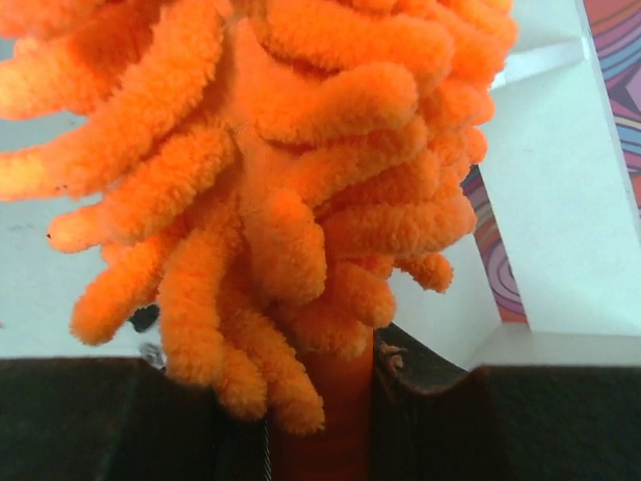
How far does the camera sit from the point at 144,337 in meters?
0.404

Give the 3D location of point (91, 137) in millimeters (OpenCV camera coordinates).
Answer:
(-33, -15, 59)

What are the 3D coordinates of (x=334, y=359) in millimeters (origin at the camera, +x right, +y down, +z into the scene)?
(2, 22, 75)

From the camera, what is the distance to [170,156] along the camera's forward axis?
0.063 m

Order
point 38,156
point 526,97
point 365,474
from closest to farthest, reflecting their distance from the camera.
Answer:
point 38,156 < point 365,474 < point 526,97

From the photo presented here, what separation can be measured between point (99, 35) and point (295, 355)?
0.195ft

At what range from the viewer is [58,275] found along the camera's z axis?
367mm

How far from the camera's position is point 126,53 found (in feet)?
0.202

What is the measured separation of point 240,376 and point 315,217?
1.12 inches

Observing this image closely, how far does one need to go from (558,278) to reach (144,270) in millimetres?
310

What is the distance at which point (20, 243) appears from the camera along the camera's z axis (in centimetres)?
35.3

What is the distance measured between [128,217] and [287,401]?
0.125ft

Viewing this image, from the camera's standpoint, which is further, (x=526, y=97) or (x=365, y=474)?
(x=526, y=97)

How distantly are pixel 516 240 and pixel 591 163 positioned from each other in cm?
7.7

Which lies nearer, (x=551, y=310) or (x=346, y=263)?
(x=346, y=263)

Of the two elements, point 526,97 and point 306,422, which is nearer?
point 306,422

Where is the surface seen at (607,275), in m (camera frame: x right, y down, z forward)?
(0.195, 0.024, 0.276)

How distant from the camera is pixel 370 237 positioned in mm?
69

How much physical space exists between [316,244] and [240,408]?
0.028 m

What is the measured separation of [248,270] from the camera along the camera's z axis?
0.071 meters

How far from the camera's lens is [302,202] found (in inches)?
2.62

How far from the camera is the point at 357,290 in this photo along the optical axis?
7.1 cm

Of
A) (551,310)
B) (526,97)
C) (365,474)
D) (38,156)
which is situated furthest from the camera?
(551,310)
